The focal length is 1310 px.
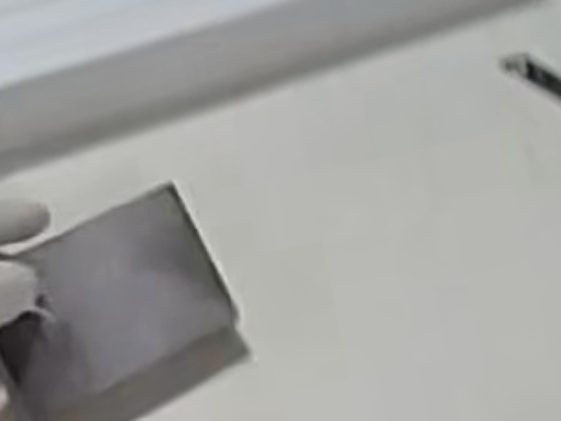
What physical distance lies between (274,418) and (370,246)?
0.10 meters

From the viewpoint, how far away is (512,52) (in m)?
0.71

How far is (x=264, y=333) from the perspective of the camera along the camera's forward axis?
0.60 metres

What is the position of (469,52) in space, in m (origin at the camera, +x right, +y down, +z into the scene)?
(0.103, -0.086, 0.706)

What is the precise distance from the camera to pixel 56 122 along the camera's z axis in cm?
67.9

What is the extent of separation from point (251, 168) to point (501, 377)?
0.16 meters

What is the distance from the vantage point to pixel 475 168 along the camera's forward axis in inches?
25.98

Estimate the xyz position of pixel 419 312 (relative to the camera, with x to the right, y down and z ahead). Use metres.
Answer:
(0.065, 0.048, 0.613)

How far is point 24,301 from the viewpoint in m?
0.56

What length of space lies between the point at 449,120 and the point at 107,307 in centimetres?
21.0

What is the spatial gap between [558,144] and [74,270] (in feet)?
0.86

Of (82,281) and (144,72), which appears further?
(144,72)

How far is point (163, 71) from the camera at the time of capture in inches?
26.82

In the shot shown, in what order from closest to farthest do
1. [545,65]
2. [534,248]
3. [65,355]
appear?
1. [65,355]
2. [534,248]
3. [545,65]

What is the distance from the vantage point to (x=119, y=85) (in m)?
0.68

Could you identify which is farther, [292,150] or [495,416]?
[292,150]

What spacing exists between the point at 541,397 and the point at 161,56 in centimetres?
25.7

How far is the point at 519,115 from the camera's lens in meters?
0.69

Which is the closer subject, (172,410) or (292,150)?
(172,410)

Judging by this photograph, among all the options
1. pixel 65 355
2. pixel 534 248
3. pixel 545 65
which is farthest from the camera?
pixel 545 65

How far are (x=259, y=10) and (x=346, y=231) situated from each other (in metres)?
0.13

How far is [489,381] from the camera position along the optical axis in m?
0.59

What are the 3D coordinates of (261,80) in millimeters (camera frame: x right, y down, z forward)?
(-10, -71, 713)
